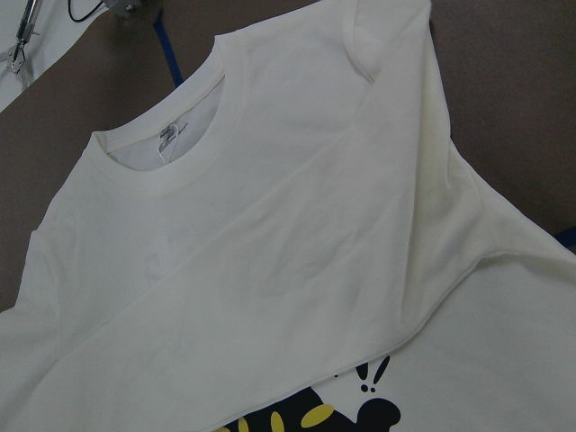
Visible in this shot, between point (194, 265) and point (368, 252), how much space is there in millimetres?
156

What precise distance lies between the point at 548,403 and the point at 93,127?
46.3 cm

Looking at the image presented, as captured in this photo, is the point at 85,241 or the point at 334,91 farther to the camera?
the point at 85,241

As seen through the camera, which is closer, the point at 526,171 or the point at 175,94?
the point at 526,171

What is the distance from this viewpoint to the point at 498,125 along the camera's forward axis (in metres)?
0.274

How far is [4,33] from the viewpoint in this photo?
726 millimetres

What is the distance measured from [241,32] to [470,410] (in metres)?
0.345

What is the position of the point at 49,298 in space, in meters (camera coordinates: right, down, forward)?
(-0.254, 0.089, 0.441)

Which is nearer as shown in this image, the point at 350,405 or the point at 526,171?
the point at 526,171

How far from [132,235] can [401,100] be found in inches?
10.76

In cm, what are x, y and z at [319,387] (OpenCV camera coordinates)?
(2.2, 12.5, 30.1)

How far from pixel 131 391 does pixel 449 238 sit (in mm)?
304

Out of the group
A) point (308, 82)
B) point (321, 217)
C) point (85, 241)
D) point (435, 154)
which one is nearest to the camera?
point (435, 154)

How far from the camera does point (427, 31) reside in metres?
0.301

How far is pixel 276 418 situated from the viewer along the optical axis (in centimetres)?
31.2

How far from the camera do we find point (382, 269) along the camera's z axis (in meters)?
0.288

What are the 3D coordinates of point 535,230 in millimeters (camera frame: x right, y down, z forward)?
(150, 10, 253)

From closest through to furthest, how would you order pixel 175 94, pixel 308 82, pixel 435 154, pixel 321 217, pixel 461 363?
pixel 461 363, pixel 435 154, pixel 321 217, pixel 308 82, pixel 175 94

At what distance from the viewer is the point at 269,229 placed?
33.7 cm

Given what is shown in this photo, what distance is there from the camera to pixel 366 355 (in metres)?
0.287

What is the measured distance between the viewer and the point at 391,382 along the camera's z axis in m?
0.280

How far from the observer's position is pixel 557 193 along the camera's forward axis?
25.4 cm

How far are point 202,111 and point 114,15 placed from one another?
174 mm
